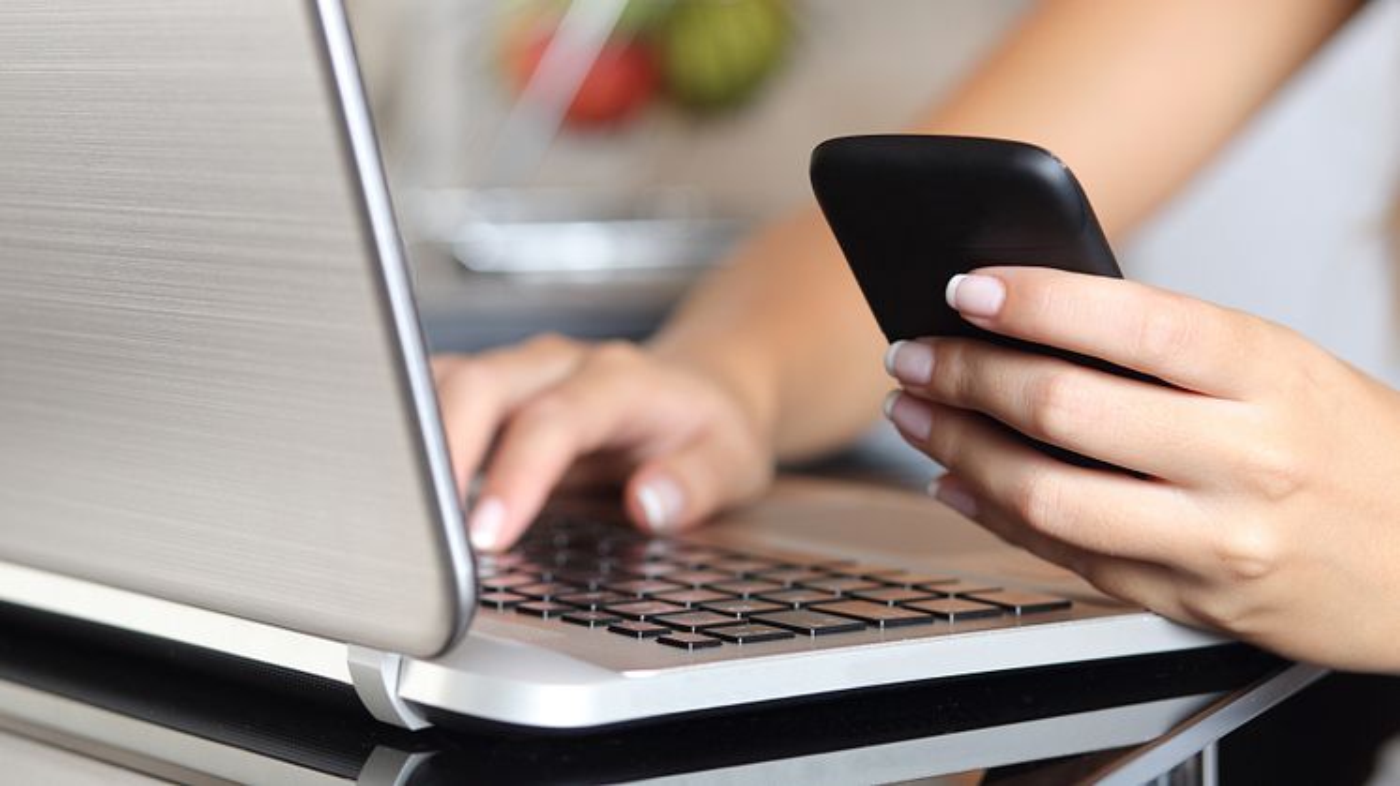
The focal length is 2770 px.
- the laptop hinge camera range: 0.530 m
- the black smartphone at (954, 226) / pixel (1209, 550) distance: 0.089 m
- farther item, pixel (515, 453) vs the black smartphone: pixel (515, 453)
- measured depth of pixel (1209, 550): 0.582 m
